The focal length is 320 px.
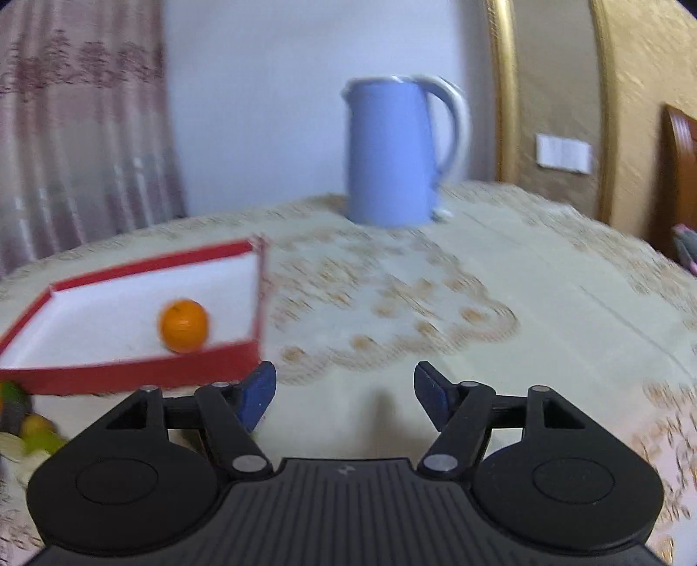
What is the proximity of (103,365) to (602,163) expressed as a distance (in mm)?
1121

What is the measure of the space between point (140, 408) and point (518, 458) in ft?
0.315

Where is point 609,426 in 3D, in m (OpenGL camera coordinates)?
(0.161, -0.083, -0.137)

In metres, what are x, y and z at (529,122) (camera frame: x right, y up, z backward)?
(0.508, 0.460, -0.707)

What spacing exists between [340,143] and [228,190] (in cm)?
48.2

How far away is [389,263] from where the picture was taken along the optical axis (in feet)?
1.166

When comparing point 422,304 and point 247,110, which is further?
point 247,110

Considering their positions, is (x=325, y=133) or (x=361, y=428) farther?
(x=325, y=133)

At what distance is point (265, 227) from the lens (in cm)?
50.3

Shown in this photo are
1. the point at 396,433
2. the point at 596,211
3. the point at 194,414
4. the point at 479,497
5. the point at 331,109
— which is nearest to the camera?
the point at 479,497

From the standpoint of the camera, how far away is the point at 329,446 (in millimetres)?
162

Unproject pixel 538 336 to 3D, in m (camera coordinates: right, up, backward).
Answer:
(0.153, -0.037, -0.225)

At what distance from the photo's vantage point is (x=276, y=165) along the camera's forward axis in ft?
3.593

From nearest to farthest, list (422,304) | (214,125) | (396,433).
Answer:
(396,433), (422,304), (214,125)

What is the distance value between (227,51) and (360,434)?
1.281 meters

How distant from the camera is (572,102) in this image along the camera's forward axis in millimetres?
622

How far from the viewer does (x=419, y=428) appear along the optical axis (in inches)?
6.59

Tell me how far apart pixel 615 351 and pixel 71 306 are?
58.2 centimetres

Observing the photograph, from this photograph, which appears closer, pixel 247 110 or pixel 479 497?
pixel 479 497

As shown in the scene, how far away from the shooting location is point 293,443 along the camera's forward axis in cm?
16.5

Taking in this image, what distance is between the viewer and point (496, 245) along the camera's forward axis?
1.259ft

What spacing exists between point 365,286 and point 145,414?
25.2 cm

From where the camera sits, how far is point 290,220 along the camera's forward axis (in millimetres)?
530
